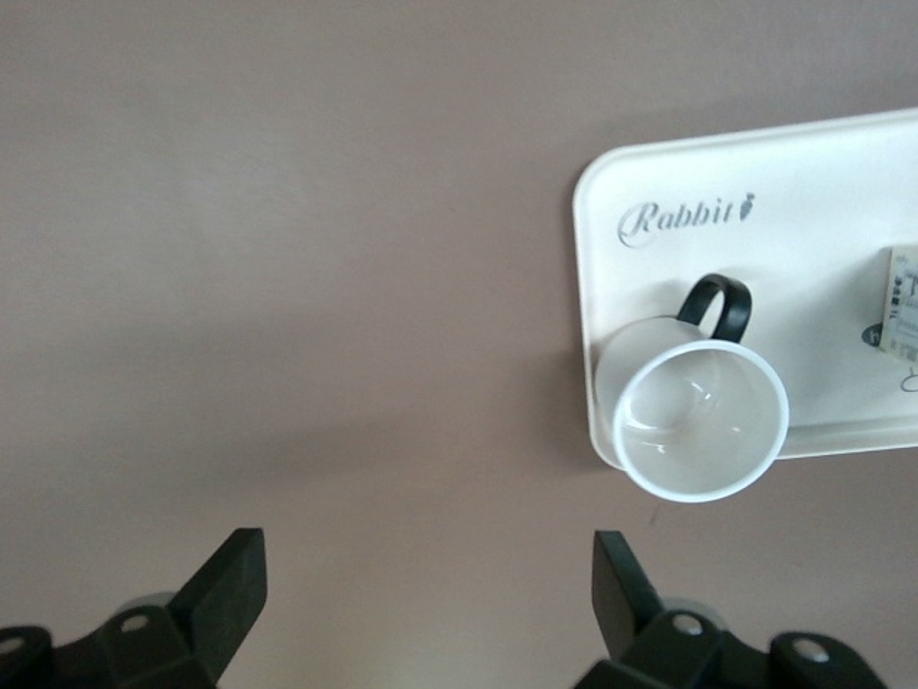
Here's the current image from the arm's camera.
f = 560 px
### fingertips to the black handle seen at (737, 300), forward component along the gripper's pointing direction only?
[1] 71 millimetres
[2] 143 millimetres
2

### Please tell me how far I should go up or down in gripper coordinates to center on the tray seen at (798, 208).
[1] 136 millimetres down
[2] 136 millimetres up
2

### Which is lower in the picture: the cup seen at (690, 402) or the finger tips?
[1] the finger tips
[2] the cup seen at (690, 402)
1

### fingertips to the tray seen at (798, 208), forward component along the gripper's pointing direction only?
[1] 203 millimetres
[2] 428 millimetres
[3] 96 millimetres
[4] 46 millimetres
1

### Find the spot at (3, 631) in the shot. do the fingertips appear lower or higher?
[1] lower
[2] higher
2

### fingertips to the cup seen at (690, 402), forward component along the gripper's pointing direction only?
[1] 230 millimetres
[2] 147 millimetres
1

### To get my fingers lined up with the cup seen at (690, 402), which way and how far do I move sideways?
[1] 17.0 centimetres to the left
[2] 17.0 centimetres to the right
2

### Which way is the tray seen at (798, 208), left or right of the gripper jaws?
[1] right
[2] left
1

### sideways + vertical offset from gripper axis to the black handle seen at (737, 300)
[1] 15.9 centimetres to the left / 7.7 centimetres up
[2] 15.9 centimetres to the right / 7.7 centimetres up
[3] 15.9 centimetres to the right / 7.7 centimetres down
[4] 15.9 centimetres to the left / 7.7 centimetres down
2

